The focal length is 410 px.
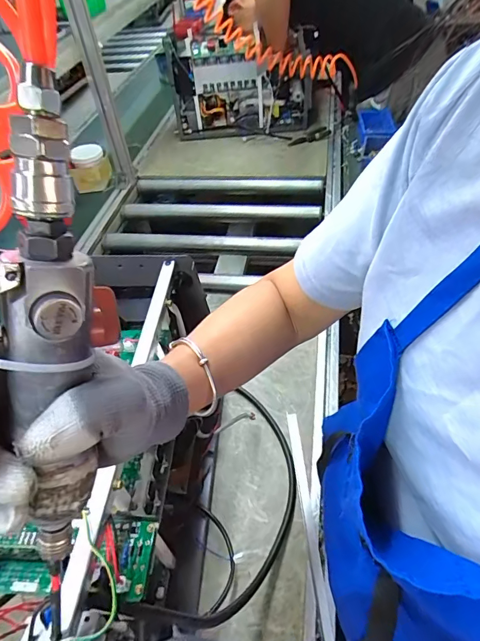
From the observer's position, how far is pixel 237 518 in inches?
23.54

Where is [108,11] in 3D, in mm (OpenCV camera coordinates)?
(-355, -832, 1102)

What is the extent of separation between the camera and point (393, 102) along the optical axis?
1.300 m

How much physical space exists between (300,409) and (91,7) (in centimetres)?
119.3

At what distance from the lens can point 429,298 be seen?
245 mm

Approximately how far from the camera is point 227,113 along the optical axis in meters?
1.444

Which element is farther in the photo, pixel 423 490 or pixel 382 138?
pixel 382 138

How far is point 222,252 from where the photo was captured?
1.109 metres

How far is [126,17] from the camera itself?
1.346m

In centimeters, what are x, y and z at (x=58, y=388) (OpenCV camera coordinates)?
(-8.0, 3.0, 18.0)

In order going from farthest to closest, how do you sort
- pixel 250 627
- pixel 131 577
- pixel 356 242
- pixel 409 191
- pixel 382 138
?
pixel 382 138
pixel 250 627
pixel 131 577
pixel 356 242
pixel 409 191

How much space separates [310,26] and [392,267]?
4.137 ft

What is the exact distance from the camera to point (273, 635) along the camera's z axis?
1.647ft

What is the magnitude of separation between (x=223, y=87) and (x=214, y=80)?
0.034 metres

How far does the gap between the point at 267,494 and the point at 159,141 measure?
50.93 inches

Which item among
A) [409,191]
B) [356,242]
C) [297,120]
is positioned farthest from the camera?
[297,120]

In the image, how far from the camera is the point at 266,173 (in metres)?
1.295

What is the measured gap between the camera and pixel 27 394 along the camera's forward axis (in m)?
0.180

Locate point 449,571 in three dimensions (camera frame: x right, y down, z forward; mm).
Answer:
(111, 133, 217)

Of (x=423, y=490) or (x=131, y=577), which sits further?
(x=131, y=577)

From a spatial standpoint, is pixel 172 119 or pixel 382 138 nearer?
pixel 382 138

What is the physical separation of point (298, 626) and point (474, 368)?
459 millimetres

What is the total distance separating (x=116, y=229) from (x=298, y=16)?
0.805 m
